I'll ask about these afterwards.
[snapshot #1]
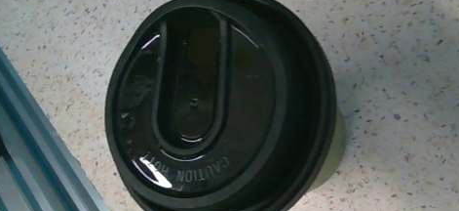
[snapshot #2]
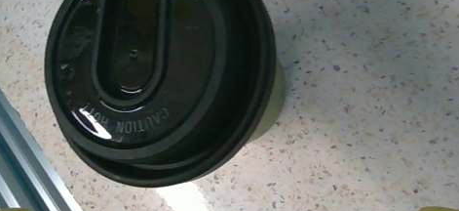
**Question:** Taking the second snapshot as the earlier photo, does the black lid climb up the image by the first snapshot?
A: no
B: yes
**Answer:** A

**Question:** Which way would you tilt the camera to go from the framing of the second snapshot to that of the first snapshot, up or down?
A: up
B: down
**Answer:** A

